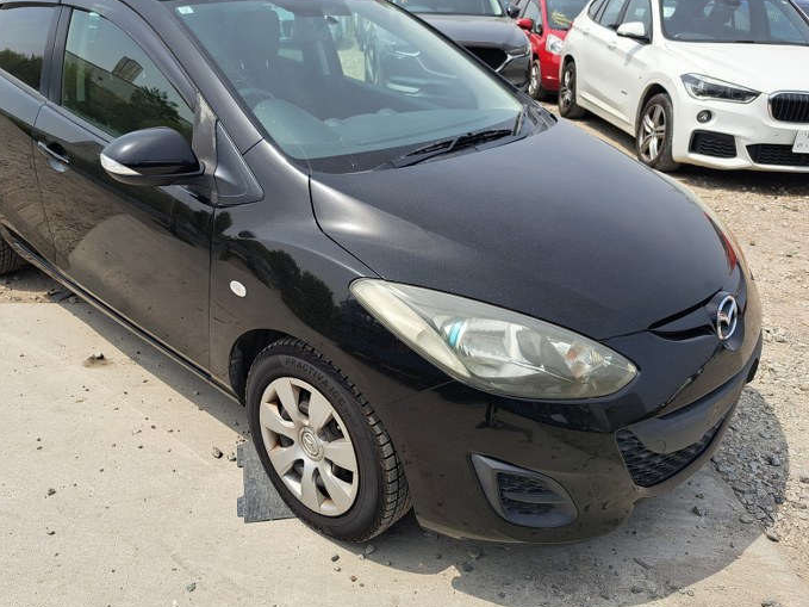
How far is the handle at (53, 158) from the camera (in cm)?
237.9
